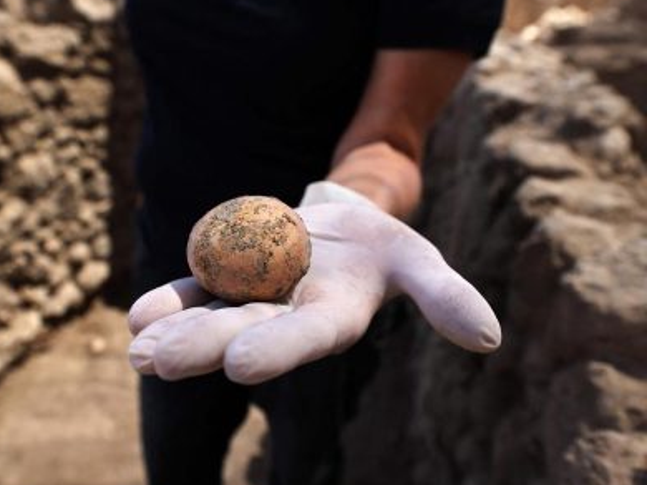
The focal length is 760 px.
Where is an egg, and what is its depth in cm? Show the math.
Location: (249, 249)
Endpoints: (188, 254), (309, 244)
Apparent span = sqrt((309 - 188)**2 + (254 - 244)**2) = 121 px
Real span ~ 5.5 cm
Distance from the camera = focal length * real span / apparent span = 760 * 5.5 / 121 = 34.5 cm
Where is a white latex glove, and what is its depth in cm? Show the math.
Location: (316, 303)
Endpoints: (130, 346), (448, 266)
Apparent span = sqrt((448 - 130)**2 + (346 - 266)**2) = 328 px
Real span ~ 13.5 cm
Distance from the camera = focal length * real span / apparent span = 760 * 13.5 / 328 = 31.3 cm
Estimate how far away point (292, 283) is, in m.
0.346
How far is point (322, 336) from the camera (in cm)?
29.9
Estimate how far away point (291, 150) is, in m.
0.471
